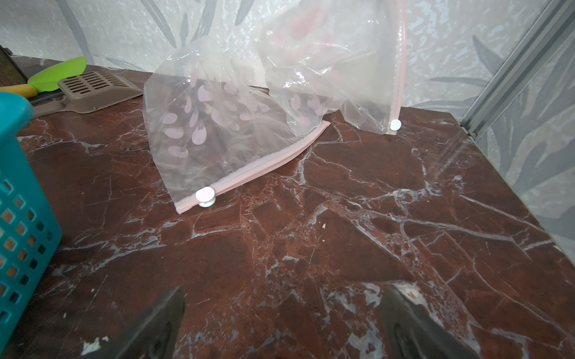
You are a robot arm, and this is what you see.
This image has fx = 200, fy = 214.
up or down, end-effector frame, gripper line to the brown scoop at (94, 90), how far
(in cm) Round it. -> Up 7 cm.
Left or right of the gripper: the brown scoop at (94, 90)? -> Left.
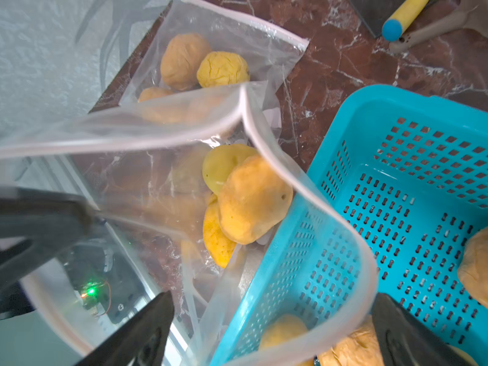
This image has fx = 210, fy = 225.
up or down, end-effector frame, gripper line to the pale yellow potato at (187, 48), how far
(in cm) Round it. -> Up 12 cm.
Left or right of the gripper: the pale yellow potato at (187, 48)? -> Left.
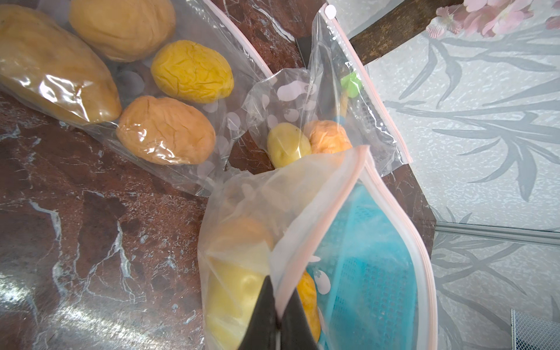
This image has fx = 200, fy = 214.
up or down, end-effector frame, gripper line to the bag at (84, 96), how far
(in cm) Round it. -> Up 7 cm.
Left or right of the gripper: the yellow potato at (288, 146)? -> Right.
